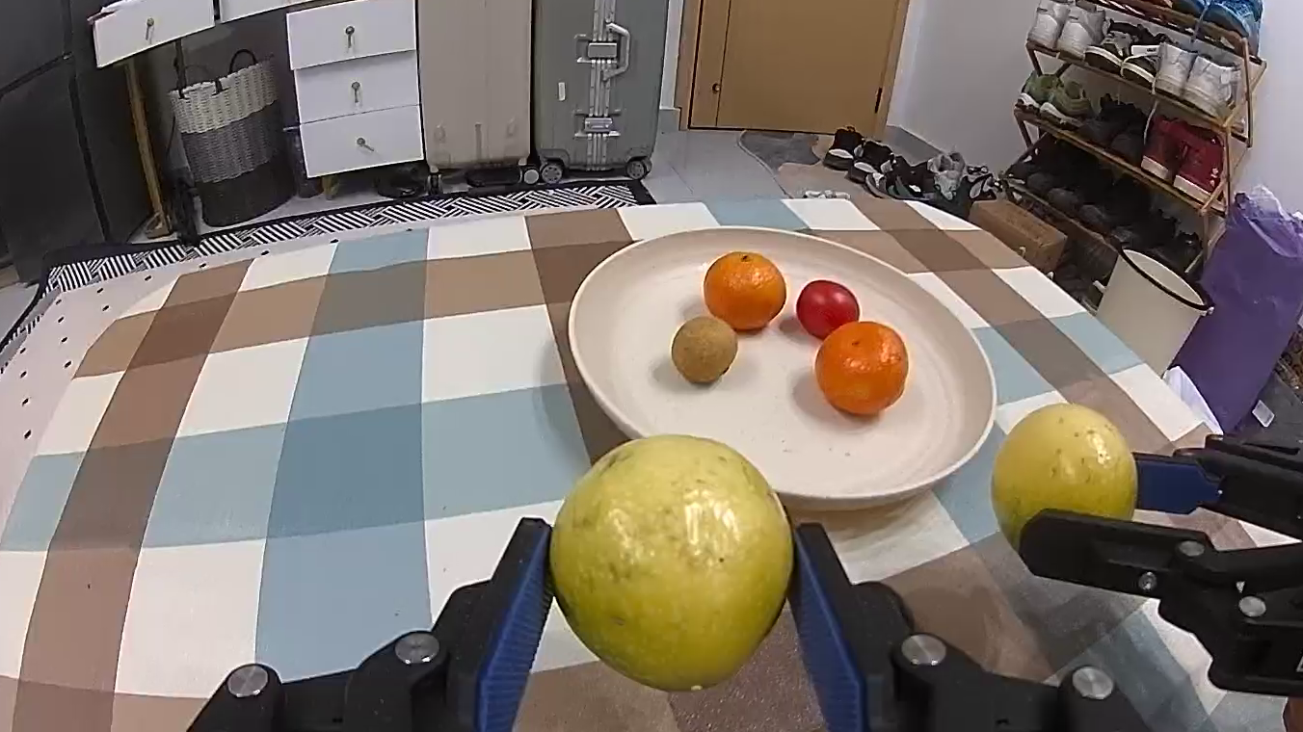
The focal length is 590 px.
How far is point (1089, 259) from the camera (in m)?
1.283
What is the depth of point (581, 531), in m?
0.102
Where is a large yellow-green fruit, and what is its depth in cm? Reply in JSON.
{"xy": [674, 577], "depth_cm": 9.4}
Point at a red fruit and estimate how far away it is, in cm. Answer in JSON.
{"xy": [828, 307], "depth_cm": 28.4}
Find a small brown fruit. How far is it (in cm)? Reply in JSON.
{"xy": [704, 351], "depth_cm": 25.0}
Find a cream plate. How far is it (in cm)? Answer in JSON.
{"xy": [765, 442], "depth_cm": 23.9}
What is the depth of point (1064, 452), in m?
0.137
